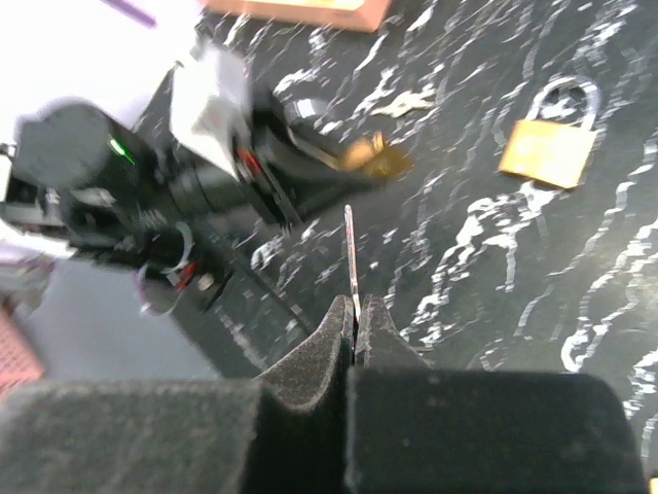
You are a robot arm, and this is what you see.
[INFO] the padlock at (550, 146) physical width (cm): 6
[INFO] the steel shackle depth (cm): 40
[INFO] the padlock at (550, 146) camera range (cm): 39
